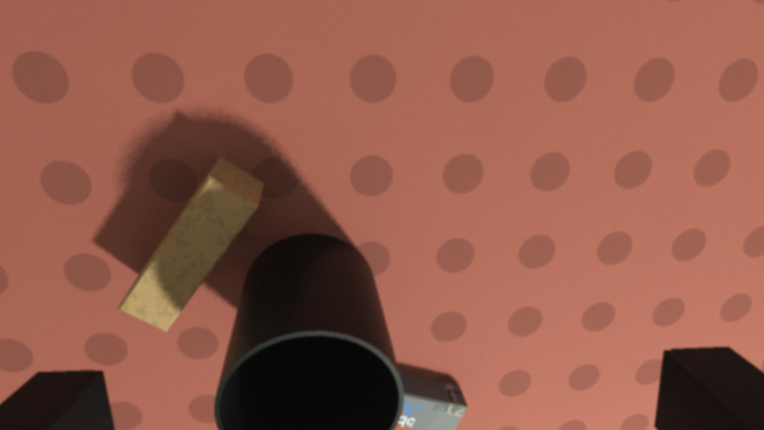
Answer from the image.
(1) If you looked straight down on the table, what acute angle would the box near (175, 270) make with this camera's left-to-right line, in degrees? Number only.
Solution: 52
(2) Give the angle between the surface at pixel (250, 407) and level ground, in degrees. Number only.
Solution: 89
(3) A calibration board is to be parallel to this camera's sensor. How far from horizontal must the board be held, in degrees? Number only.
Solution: 25
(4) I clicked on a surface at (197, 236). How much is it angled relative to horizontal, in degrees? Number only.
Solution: 0
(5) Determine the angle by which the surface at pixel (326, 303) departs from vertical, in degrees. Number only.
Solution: 1
